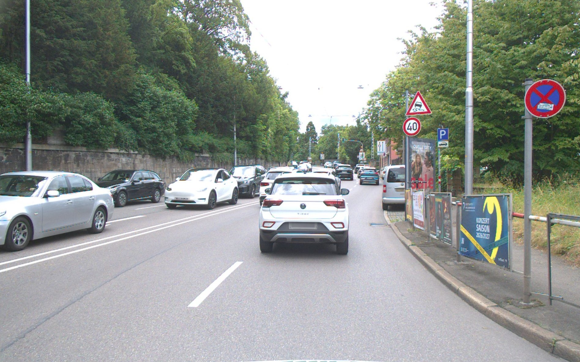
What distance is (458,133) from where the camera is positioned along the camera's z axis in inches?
837

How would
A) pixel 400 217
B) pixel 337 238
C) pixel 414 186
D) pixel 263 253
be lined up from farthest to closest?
pixel 400 217, pixel 414 186, pixel 263 253, pixel 337 238

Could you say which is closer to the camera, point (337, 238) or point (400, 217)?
point (337, 238)

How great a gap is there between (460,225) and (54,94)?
710 inches

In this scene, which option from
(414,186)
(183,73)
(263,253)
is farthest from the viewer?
(183,73)

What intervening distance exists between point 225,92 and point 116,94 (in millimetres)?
11412

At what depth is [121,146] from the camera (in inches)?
1041

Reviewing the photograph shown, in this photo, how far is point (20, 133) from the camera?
62.7 ft

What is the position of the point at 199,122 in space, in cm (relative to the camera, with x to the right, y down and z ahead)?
(-686, -428, 3764)

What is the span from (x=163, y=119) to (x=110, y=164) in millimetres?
5532

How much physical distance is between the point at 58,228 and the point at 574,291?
9617 millimetres

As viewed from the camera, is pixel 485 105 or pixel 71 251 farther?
pixel 485 105

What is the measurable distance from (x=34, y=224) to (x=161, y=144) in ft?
66.3

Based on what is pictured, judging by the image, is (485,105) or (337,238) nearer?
(337,238)

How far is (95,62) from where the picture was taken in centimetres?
2343

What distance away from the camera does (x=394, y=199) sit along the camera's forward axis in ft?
67.1

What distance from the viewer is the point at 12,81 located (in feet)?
62.3

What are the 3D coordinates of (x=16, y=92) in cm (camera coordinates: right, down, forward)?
(-1035, -319, 1880)

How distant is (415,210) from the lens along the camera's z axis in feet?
44.0

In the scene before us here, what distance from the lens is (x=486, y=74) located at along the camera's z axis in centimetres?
1851

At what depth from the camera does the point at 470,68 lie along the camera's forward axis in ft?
63.6

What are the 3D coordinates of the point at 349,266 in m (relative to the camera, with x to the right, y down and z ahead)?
(1.04, 1.42, 8.64)

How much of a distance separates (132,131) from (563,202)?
22.1 m
